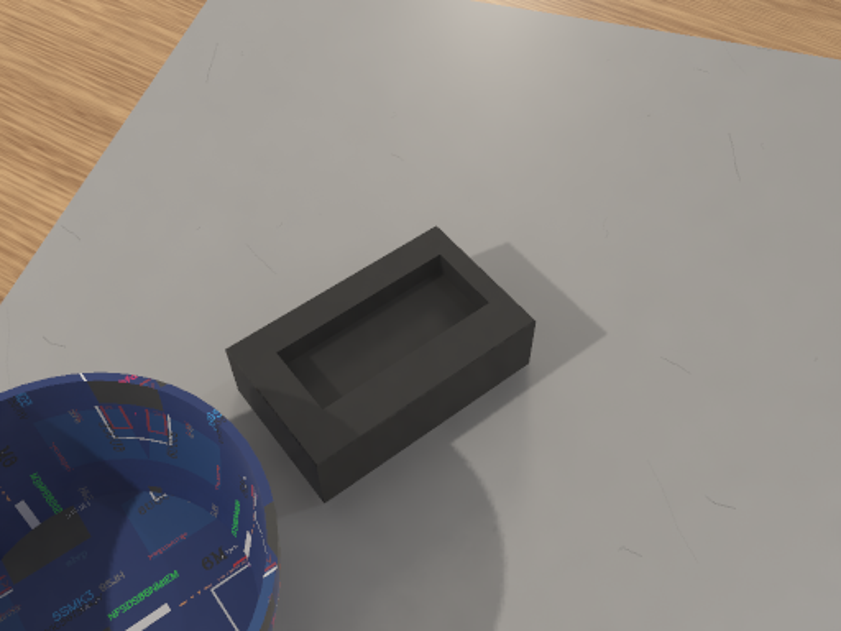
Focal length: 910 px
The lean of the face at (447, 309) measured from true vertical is 90°.
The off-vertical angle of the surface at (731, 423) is 90°.
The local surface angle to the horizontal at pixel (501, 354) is 89°.
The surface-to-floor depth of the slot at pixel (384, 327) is 1.0 cm.
